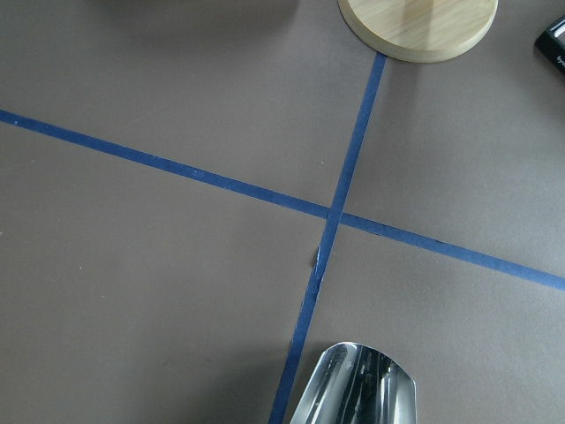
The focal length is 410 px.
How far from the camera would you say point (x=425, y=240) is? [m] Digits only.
0.339
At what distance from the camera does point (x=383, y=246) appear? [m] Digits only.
0.338
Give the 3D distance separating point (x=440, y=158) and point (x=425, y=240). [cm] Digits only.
7.4
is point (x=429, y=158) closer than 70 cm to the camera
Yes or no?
yes
